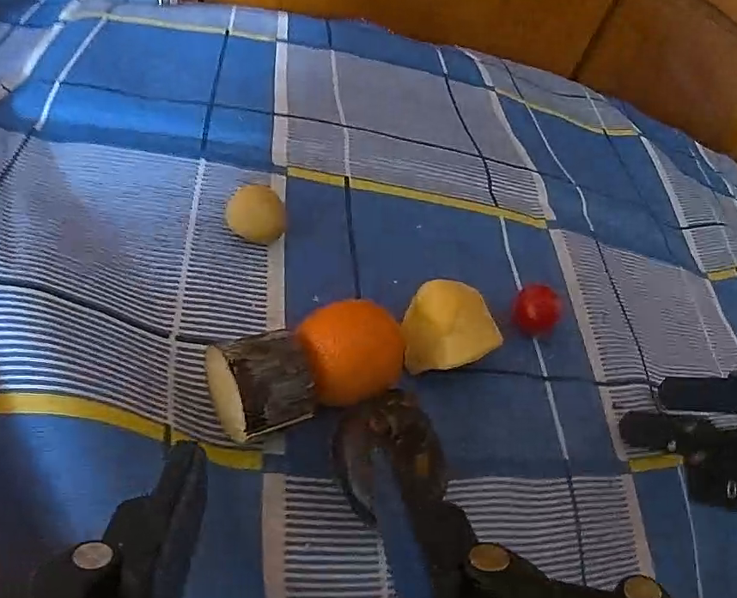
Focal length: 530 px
I want to know how far the surface at (114, 327) is from the camera. Use a full sentence.
The estimated depth of the surface at (114, 327) from the camera is 17.8 centimetres.

I want to know how far the surface at (414, 272) is from the camera. Use a full sentence.
The estimated depth of the surface at (414, 272) from the camera is 26.1 centimetres.

I want to know how far the surface at (71, 418) is from the camera. Use a full sentence.
The estimated depth of the surface at (71, 418) from the camera is 14.2 centimetres.

I want to know how far the surface at (506, 383) is from the camera. Use a full sentence.
The estimated depth of the surface at (506, 383) from the camera is 23.9 centimetres.

I want to know how far the surface at (623, 31) is from the camera. Use a full sentence.
The estimated depth of the surface at (623, 31) from the camera is 47.0 centimetres.

I want to know how far the surface at (187, 196) is from the camera. Use a full sentence.
The estimated depth of the surface at (187, 196) from the camera is 24.0 centimetres.

how far away is the surface at (71, 418) from the surface at (187, 196)
Use a full sentence.
In the real scene, the surface at (187, 196) and the surface at (71, 418) are separated by 13.1 centimetres, point to point.

Guess how far the surface at (525, 29) is from the lens. Use a full sentence.
The picture puts the surface at (525, 29) at a depth of 46.6 centimetres.

